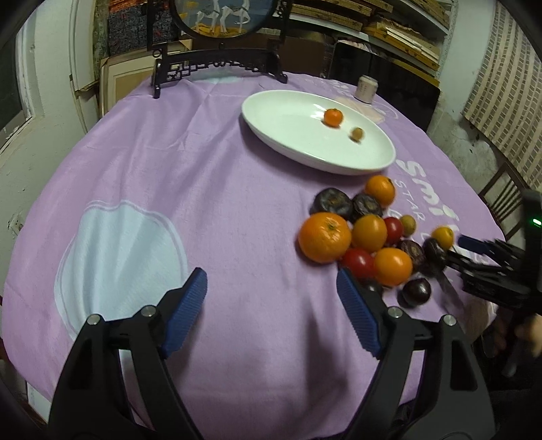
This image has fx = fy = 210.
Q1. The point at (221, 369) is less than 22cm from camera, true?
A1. yes

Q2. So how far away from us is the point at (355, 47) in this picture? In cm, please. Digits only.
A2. 87.0

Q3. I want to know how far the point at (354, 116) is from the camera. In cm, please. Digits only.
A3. 36.4

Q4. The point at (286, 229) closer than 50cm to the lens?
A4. yes

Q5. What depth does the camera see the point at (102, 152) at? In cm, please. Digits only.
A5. 22.5

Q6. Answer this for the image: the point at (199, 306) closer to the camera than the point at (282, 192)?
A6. yes

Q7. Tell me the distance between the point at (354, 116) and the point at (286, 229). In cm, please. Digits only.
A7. 31.5

